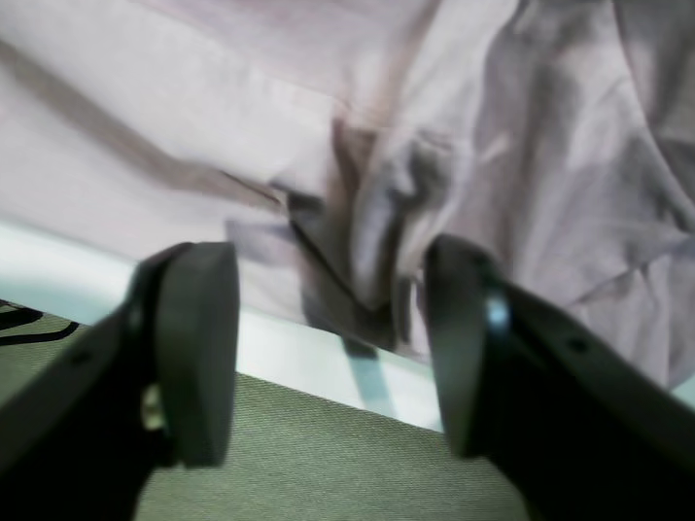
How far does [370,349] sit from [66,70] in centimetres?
13.8

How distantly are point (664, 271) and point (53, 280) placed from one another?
0.21m

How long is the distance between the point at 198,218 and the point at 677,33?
0.15m

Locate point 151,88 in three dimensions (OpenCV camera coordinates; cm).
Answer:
(-6.2, -5.4, 16.8)

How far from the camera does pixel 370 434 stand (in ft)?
3.07

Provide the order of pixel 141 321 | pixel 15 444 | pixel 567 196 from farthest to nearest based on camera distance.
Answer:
pixel 567 196
pixel 141 321
pixel 15 444

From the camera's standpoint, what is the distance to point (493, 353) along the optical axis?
0.278ft

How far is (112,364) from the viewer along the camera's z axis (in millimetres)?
76

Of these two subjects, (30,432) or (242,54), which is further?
(242,54)

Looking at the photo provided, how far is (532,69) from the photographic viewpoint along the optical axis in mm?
158

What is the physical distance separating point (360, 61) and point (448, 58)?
0.03 metres

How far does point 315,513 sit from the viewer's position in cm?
99.0

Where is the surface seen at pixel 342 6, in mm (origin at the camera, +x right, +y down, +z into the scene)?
(-2, -74, 161)

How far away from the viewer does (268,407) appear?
933 millimetres

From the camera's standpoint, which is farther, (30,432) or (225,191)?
(225,191)

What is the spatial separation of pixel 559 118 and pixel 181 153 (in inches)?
4.58

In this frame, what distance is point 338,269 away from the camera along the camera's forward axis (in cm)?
18.5

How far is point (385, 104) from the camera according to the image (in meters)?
0.16

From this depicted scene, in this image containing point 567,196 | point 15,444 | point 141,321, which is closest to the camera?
point 15,444

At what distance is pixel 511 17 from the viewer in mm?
155

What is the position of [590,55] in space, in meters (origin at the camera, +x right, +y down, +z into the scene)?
(0.067, -0.056, 0.153)

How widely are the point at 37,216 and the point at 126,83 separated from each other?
65 mm

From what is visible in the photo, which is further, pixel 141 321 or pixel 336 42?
pixel 336 42
